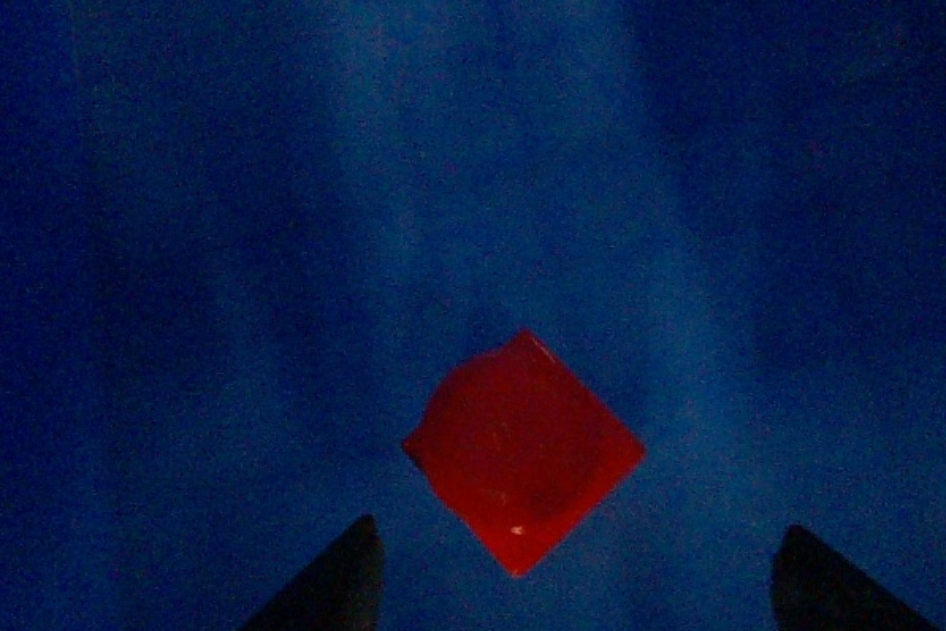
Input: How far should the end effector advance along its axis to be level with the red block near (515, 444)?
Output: 1.8 cm.
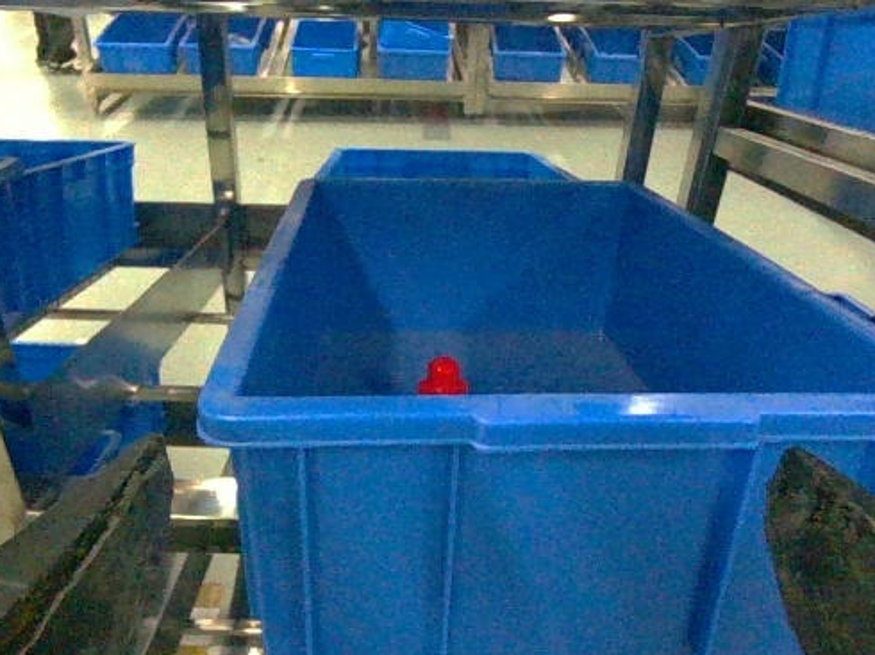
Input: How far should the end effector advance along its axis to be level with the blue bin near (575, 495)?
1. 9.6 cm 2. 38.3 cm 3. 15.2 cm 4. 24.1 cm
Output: 3
